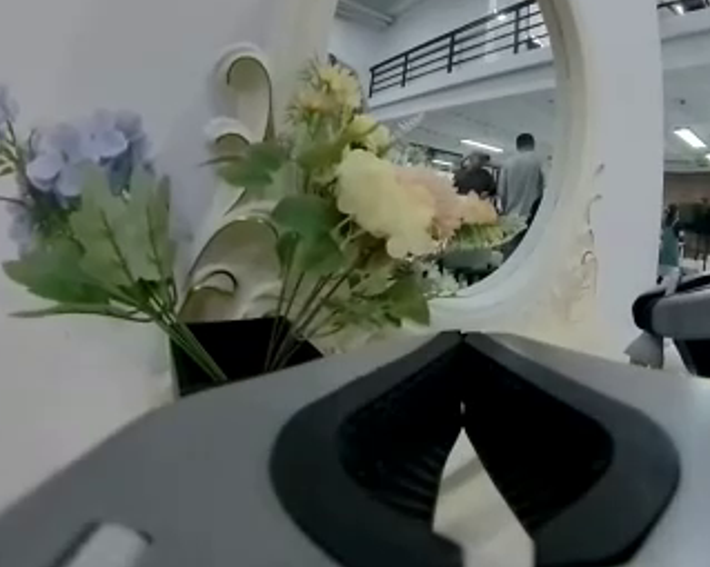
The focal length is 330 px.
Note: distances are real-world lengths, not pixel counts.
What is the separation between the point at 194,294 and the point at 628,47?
39.31 inches

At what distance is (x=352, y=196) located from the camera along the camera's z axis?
0.211 m

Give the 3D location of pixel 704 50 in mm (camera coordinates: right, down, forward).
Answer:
(2925, -1818, 1341)

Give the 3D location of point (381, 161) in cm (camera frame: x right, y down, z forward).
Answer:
(1.5, -8.1, 21.7)

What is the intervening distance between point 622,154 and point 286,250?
74.5 centimetres

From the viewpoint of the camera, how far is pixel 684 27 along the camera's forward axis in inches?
54.54

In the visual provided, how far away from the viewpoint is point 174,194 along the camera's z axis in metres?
0.263

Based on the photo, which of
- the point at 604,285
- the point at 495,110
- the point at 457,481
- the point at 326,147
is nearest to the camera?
the point at 326,147

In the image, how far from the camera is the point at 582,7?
0.394 m

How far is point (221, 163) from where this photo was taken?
268 mm

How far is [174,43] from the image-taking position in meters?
0.231

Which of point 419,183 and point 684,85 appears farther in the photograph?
point 684,85

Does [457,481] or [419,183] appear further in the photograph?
[457,481]

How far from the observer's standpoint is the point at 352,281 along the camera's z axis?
23.5cm

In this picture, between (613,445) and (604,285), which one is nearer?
(613,445)

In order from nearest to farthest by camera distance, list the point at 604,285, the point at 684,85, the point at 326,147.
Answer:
the point at 326,147 → the point at 604,285 → the point at 684,85

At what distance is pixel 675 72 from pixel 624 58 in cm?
294.3

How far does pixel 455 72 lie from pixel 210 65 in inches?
13.01

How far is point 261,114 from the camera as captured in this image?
0.847ft

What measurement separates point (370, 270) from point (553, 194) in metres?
0.445

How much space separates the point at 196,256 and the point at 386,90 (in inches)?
10.94

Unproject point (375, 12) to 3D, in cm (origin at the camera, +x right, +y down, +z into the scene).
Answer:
(0.4, -31.5, 31.6)

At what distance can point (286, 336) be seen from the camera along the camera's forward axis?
0.252 metres
